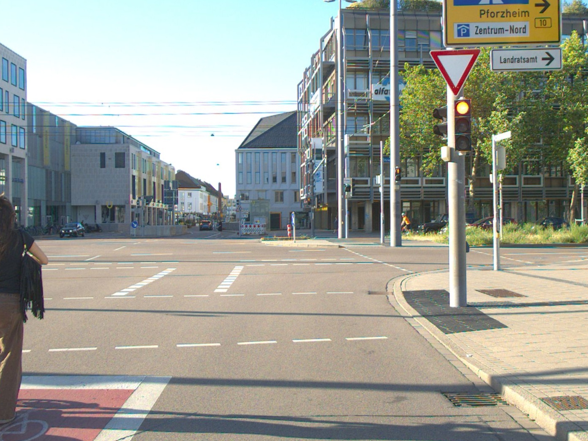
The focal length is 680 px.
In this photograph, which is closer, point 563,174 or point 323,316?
point 323,316

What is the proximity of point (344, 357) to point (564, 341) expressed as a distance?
2.66 m

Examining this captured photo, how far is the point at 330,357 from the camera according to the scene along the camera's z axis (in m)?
7.38

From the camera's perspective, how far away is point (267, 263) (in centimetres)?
2100

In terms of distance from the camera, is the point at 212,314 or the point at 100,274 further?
the point at 100,274

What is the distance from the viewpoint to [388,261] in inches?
863

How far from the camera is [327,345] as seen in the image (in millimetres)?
8052

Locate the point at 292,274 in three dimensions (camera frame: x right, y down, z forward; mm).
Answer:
(-34, 1321, 17531)

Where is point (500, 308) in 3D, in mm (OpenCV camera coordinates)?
(3292, 1336, 10789)

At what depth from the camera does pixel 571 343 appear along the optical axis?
7.68 m

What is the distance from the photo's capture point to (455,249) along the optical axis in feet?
89.8

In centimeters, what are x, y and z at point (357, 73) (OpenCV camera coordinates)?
(623, -1381, 6699)

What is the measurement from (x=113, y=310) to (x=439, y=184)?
58135 millimetres

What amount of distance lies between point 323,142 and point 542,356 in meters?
60.5

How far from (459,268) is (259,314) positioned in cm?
1004

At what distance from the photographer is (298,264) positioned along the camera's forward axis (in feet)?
67.0

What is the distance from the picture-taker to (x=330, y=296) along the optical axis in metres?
12.7

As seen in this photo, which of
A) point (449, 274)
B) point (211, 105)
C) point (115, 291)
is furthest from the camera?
point (211, 105)

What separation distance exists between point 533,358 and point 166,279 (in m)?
10.7

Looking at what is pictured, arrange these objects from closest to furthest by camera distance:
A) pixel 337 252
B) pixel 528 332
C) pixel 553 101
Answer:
pixel 528 332 → pixel 337 252 → pixel 553 101

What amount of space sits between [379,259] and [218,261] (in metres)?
5.31

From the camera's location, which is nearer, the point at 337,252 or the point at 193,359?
the point at 193,359

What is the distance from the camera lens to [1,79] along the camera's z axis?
260 ft
